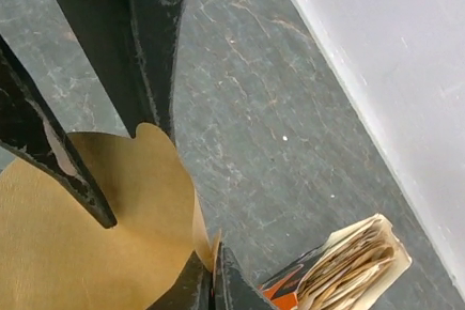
How far away is the brown paper coffee filter near (51, 277) from the hand's fingertips?
about 5.4 cm
